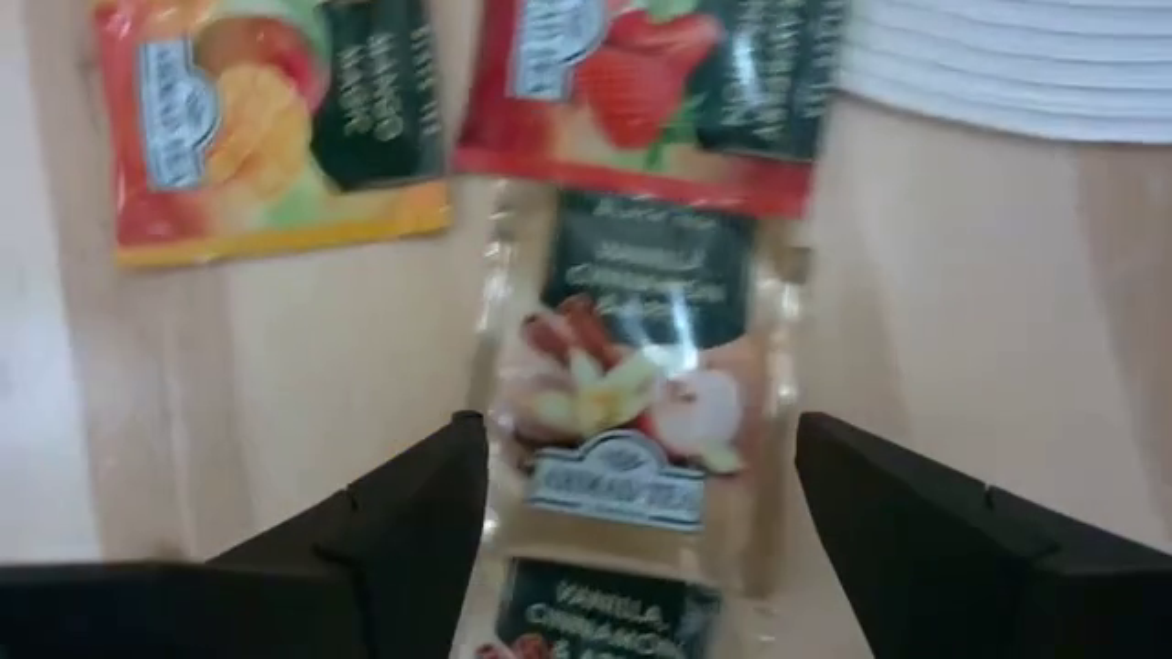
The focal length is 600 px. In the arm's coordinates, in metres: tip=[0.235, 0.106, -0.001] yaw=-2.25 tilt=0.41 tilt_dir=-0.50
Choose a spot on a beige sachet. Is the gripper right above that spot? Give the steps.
Beige sachet: pixel (632, 412)
Spot straight below the gripper: (645, 431)
Offset right in the image ≈ -0.003 m
Offset up in the image ≈ 0.003 m
Image right, in the arm's axes = (cos(yaw), sin(yaw)) = (cos(-2.25), sin(-2.25)) = (-0.628, -0.778)
Image up, in the arm's axes = (-sin(yaw), cos(yaw)) = (0.778, -0.628)
Move = offset right × image right + offset up × image up = -0.003 × (-0.628, -0.778) + 0.003 × (0.778, -0.628) = (0.004, 0.000) m
New position = tip + move = (0.235, 0.106) + (0.004, 0.000) = (0.239, 0.106) m
Distance to move = √(0.004² + 0.000²) = 0.004 m
Lined up (within 0.02 m)? 0.004 < 0.02, so yes
